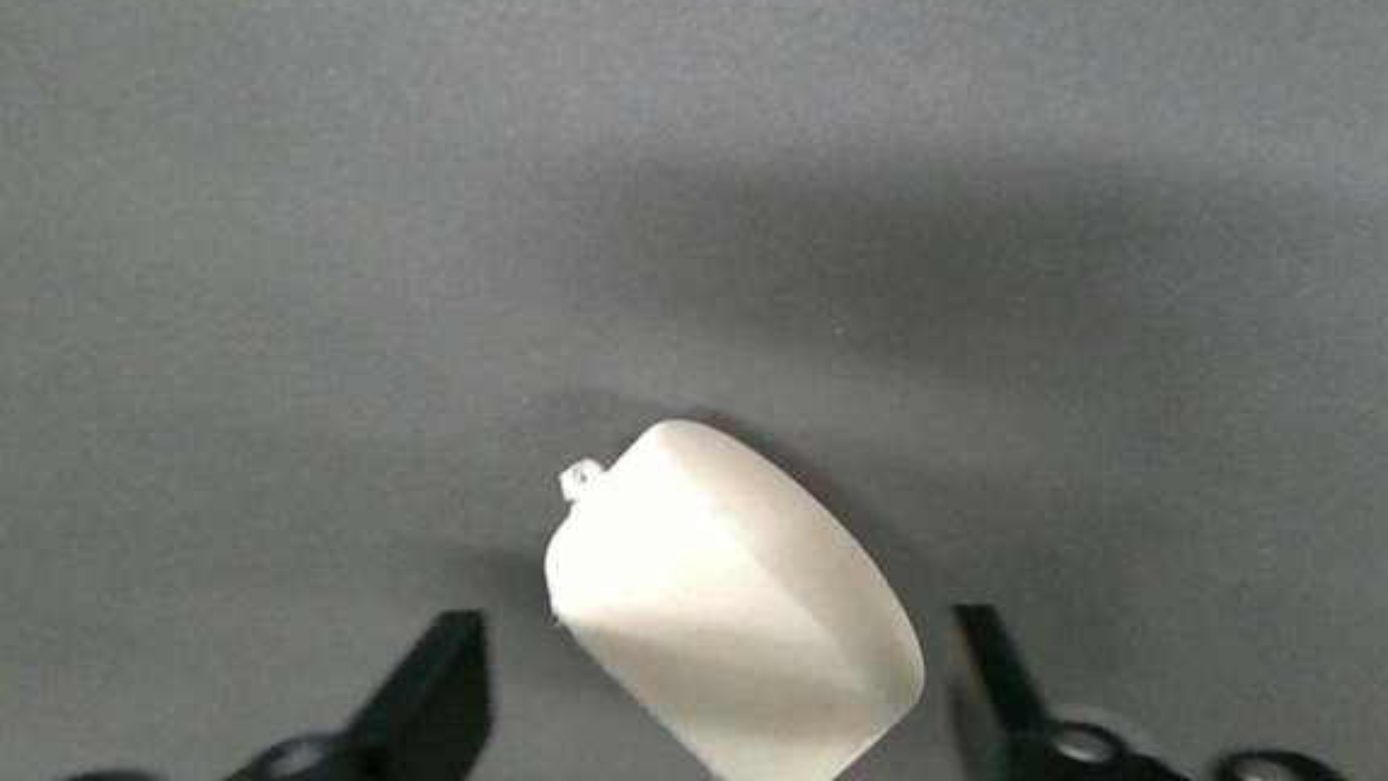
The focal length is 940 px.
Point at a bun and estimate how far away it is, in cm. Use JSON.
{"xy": [726, 644], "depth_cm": 14.5}
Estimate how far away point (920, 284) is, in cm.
16.8
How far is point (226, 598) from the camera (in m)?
0.194
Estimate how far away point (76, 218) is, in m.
0.171
